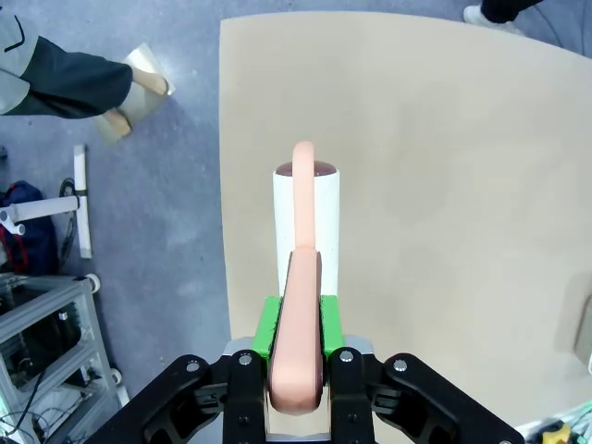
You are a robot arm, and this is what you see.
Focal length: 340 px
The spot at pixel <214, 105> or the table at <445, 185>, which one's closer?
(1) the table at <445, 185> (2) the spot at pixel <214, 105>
1
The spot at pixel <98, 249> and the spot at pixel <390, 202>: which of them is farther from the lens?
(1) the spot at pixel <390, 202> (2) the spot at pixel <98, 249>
2
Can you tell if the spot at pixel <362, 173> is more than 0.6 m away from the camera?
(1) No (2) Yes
1
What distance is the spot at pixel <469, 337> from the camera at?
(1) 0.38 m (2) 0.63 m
1
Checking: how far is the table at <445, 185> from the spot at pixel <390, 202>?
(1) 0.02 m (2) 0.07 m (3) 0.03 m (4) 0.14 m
2
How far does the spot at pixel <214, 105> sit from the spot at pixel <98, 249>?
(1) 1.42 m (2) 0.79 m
2
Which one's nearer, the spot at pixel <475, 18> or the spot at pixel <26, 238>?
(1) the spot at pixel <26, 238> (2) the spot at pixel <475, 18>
2
